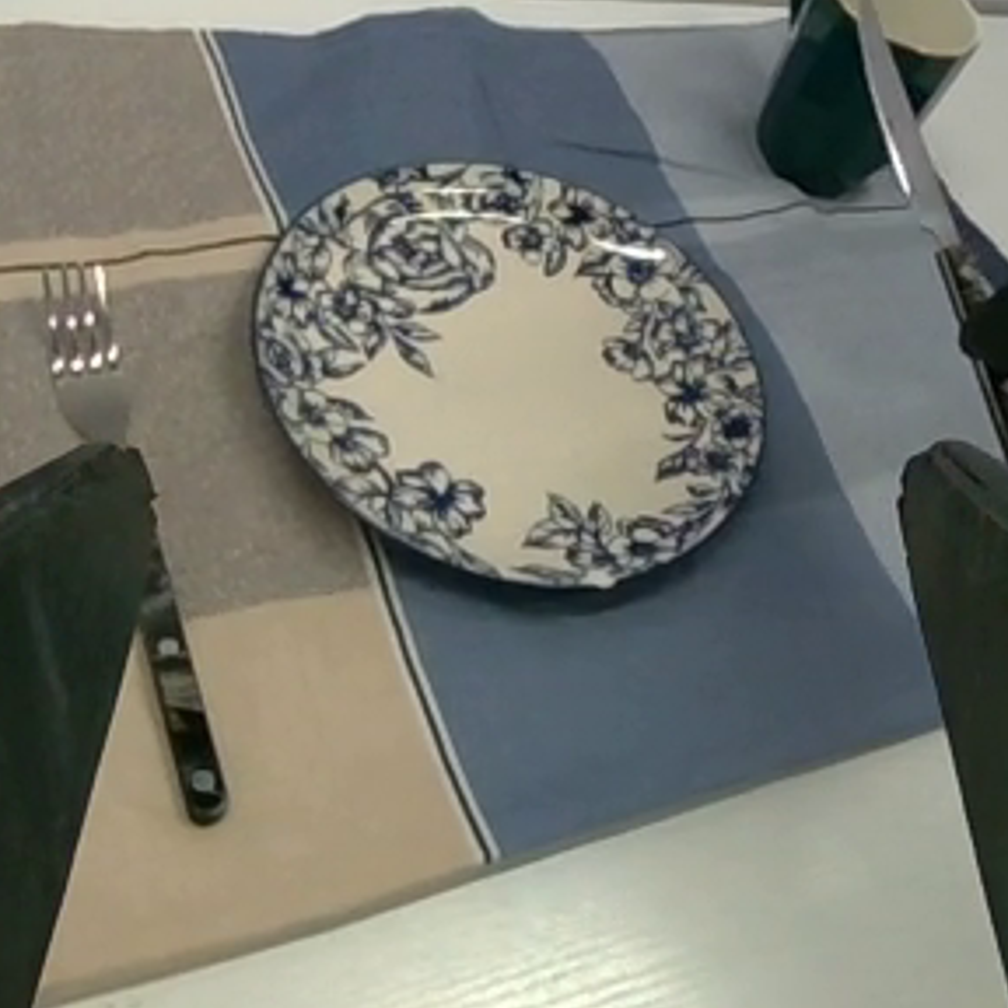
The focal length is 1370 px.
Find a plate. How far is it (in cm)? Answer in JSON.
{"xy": [505, 369], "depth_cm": 56.9}
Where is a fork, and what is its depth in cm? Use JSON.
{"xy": [92, 386], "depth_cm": 50.2}
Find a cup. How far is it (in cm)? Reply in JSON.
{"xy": [824, 148], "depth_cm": 69.4}
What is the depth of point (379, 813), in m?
0.44
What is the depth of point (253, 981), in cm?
39.9
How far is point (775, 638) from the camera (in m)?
0.53
